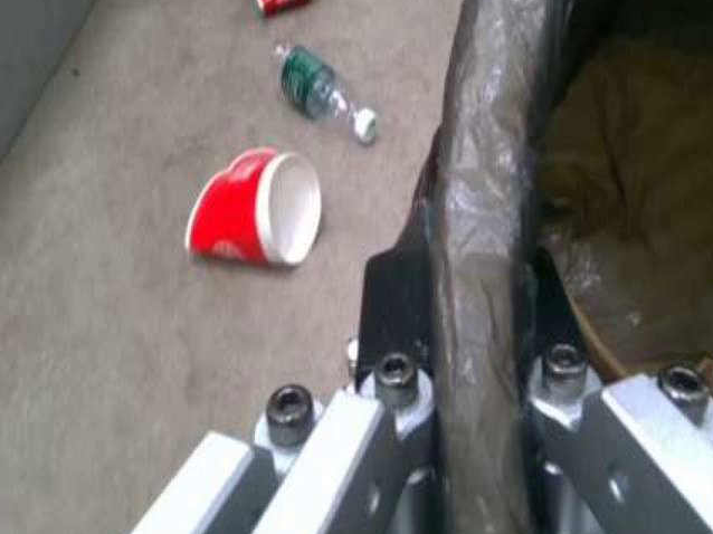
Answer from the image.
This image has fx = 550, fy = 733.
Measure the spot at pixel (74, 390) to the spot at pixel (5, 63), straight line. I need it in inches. 15
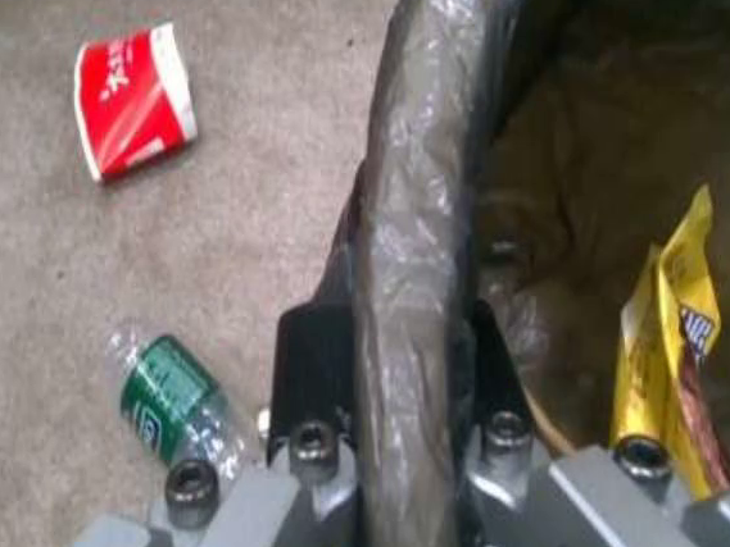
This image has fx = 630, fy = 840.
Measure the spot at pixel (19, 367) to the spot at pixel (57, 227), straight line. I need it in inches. 5
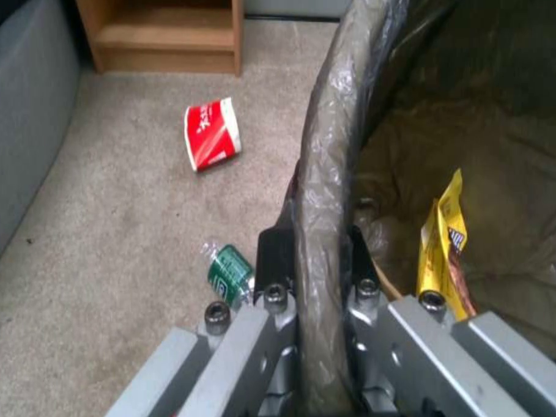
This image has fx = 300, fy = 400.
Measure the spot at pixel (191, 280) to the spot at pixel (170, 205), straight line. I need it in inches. 5
